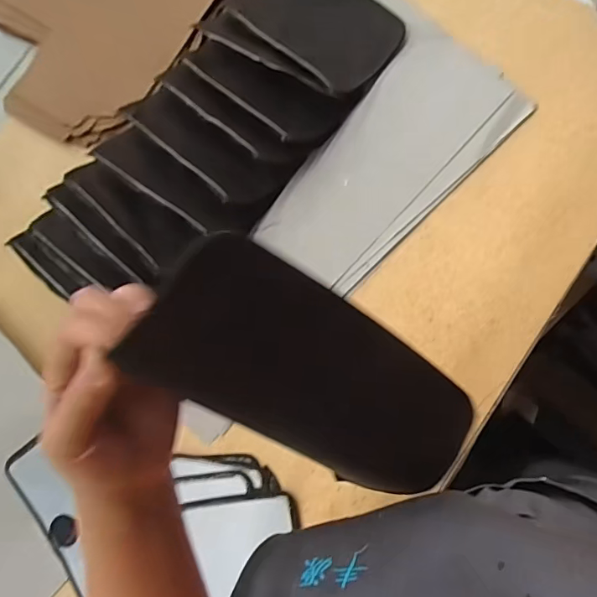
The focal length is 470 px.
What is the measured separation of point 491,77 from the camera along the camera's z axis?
22.97 inches

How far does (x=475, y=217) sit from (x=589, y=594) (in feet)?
1.475

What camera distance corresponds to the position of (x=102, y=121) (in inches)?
26.61

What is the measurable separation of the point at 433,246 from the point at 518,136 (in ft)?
0.565

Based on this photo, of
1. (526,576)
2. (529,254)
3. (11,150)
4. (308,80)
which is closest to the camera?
(526,576)

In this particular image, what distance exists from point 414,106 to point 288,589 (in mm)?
551

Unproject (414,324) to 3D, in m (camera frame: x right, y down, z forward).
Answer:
(0.140, 0.032, 0.543)

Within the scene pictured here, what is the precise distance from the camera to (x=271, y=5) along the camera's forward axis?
24.96 inches

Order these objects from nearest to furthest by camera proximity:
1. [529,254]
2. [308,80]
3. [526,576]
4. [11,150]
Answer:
[526,576] < [529,254] < [308,80] < [11,150]

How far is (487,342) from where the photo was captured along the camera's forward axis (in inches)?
20.33

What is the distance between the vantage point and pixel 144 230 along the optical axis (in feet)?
1.977

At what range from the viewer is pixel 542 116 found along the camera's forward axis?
0.557 m

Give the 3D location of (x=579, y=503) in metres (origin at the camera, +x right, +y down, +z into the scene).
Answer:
(0.252, 0.183, 0.384)

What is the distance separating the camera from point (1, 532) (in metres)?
0.823

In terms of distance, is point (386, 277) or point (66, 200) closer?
point (386, 277)

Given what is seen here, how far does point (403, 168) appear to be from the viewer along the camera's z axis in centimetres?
58.9

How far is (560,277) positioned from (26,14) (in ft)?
2.566

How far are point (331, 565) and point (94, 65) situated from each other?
708 millimetres

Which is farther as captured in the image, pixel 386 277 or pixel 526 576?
pixel 386 277

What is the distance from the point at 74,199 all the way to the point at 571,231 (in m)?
0.602

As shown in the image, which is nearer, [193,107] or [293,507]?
[293,507]

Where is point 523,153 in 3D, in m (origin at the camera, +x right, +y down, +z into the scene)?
(0.278, -0.177, 0.558)

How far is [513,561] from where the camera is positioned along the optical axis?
0.211 meters
